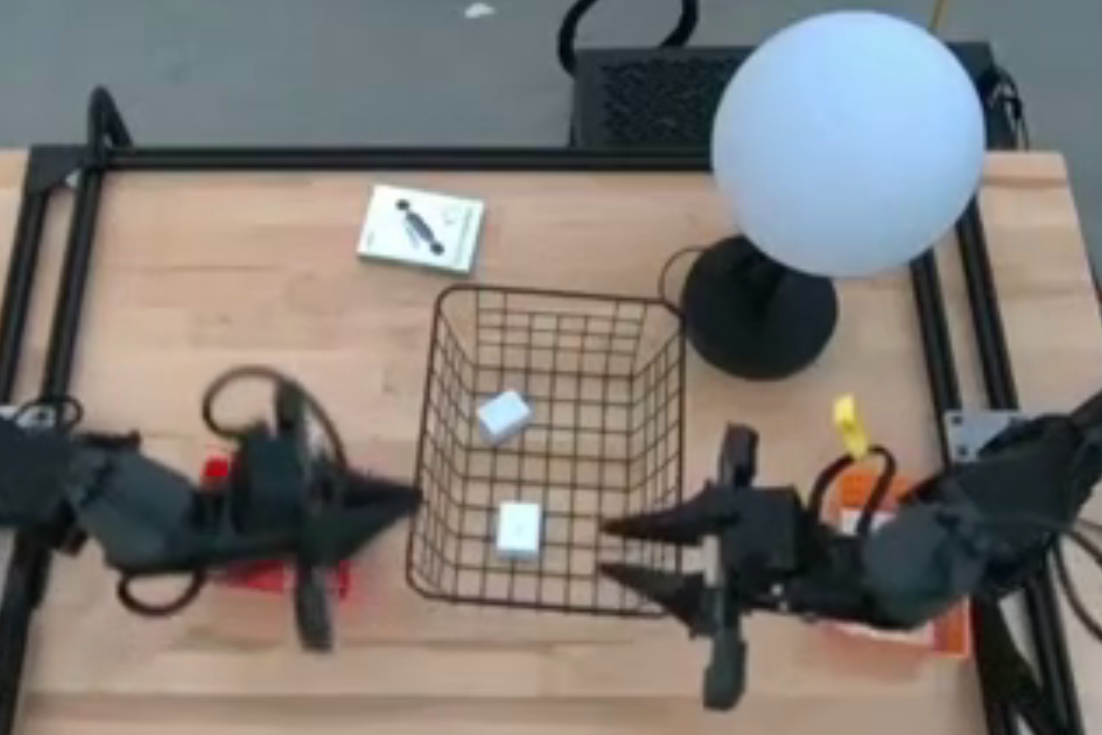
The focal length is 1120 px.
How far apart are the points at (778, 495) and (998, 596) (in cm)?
15.4
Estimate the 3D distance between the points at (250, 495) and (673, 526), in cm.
27.1
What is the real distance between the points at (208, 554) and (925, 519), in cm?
44.1
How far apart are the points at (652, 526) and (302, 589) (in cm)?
22.7
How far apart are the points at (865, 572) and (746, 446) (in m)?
0.111
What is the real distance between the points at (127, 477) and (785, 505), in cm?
38.7
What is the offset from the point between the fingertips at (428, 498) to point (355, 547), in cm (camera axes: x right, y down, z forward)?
-5.0, 3.2, -0.8
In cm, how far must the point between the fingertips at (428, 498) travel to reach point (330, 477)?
7.2
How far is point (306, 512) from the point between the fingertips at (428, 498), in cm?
8.5
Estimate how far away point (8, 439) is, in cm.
72.3
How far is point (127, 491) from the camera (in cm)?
65.7
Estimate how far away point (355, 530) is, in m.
0.740
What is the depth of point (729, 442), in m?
0.729
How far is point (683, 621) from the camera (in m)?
0.717
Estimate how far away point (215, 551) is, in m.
0.726
